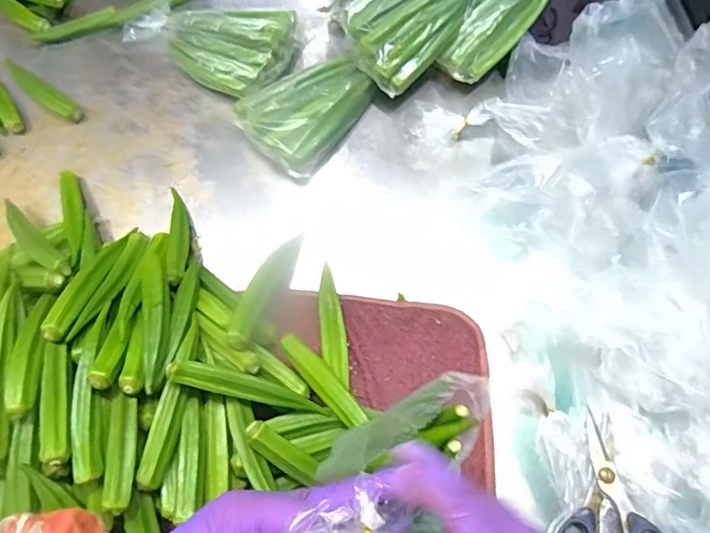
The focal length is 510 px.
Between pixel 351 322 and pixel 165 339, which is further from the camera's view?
pixel 351 322

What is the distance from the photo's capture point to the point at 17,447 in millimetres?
400

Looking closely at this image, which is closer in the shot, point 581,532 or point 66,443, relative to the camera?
point 66,443

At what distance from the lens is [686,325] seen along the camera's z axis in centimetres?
40.6

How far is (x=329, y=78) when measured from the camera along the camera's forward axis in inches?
22.57

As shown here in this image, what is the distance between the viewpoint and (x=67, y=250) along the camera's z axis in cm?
51.3

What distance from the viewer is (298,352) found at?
47.0 cm

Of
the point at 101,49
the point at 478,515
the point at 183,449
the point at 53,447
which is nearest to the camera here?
the point at 478,515

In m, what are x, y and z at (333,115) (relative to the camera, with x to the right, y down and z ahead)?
(-0.024, -0.162, 0.546)

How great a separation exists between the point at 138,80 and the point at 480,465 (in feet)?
1.928

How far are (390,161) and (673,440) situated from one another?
373mm

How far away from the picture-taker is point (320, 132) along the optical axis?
0.539m

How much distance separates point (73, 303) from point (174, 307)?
8.7 centimetres

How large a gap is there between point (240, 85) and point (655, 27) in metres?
0.432

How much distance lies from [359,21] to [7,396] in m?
0.498

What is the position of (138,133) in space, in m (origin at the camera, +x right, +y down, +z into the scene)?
(-0.258, -0.158, 0.590)

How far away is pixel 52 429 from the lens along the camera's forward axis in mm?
377

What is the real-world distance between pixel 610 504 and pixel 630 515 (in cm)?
1.5

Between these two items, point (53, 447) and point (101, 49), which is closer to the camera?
point (53, 447)

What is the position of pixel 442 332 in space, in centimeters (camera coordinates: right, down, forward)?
(8.3, 6.3, 49.5)

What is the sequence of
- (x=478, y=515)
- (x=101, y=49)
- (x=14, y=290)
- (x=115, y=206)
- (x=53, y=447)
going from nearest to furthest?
(x=478, y=515), (x=53, y=447), (x=14, y=290), (x=115, y=206), (x=101, y=49)

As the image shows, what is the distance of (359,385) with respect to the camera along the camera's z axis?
47.7cm

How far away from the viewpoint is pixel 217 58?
59.5 centimetres
